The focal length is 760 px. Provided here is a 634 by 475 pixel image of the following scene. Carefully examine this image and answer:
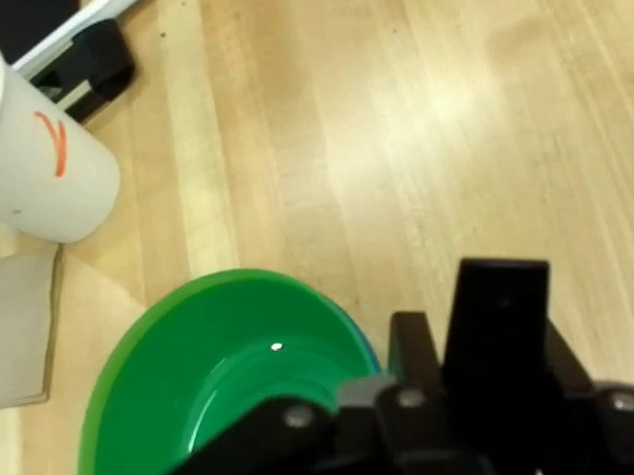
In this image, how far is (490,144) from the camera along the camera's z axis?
315 mm

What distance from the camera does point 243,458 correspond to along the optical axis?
10.6cm

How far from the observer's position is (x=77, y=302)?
393 mm

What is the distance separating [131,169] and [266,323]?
0.500 ft

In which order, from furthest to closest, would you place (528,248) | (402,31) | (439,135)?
1. (402,31)
2. (439,135)
3. (528,248)

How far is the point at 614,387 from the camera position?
0.129 metres

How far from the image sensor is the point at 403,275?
31.2 cm

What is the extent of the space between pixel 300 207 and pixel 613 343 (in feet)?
0.492

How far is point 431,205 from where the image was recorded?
1.042ft

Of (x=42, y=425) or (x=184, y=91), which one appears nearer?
(x=42, y=425)

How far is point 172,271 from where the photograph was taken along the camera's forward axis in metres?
0.371

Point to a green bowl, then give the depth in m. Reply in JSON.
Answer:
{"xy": [214, 354], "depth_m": 0.305}

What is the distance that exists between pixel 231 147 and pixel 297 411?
27.7 cm

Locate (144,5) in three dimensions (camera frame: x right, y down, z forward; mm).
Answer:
(-99, -134, 452)

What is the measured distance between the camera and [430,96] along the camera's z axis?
1.106ft

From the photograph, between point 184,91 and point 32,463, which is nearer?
point 32,463

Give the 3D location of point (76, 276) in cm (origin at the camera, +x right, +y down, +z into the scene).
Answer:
(-12.5, 2.1, 40.0)

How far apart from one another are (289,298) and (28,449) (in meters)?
0.183
